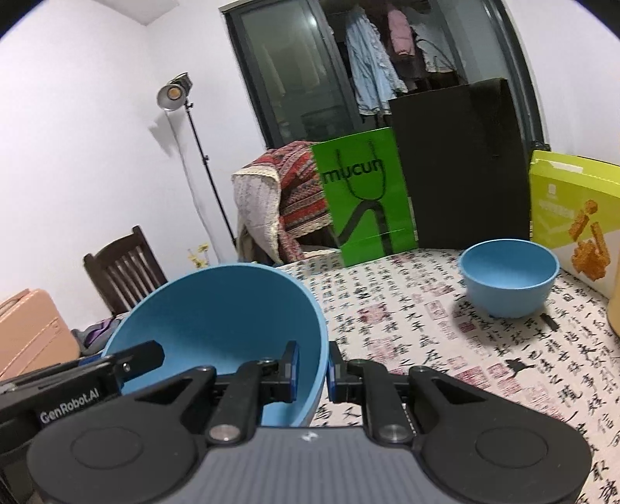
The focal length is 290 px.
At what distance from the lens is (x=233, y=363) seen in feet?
0.668

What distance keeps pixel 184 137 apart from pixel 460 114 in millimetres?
1764

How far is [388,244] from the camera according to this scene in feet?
2.057

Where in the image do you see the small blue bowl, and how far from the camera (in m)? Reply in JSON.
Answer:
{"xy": [510, 277], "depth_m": 0.383}

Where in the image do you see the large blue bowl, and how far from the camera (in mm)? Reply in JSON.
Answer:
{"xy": [217, 322], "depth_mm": 204}

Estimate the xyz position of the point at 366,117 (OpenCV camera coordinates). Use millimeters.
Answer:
(521, -1519, 2360)

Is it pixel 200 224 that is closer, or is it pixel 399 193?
pixel 399 193

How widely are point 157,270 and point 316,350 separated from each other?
1365 mm

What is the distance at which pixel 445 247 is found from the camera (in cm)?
58.1

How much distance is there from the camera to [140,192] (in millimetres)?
1331

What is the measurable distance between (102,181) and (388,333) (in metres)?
1.363

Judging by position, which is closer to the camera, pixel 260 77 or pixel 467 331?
pixel 467 331

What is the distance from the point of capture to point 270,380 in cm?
9.5

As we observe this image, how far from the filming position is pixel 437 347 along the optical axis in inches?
13.49

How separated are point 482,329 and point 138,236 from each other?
1405 mm

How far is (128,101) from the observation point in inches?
48.50

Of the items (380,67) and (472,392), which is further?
(380,67)

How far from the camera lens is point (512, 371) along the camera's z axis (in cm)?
26.0

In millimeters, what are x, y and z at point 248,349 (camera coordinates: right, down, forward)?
(-45, 51, 204)
